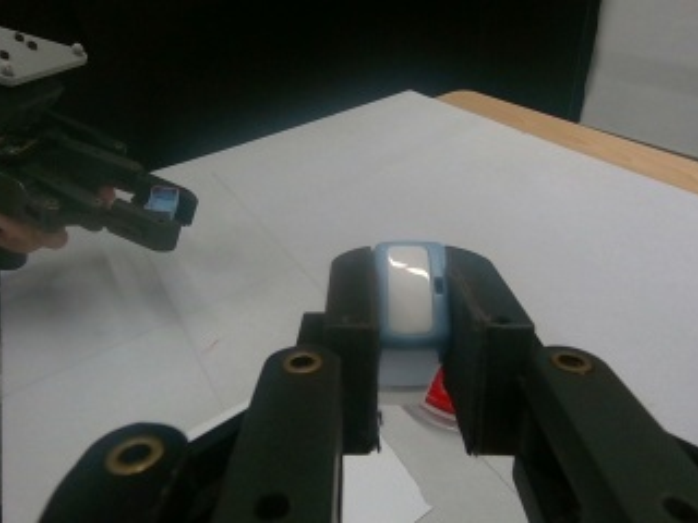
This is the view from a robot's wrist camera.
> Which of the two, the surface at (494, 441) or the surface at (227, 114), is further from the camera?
surface at (227, 114)
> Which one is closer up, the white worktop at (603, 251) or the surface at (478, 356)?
surface at (478, 356)
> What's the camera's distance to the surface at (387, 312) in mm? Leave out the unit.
91
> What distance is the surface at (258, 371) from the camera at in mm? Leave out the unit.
278
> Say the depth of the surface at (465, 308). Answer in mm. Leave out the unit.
81
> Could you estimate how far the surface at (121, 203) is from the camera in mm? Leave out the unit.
275
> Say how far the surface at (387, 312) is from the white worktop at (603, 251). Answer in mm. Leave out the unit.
293
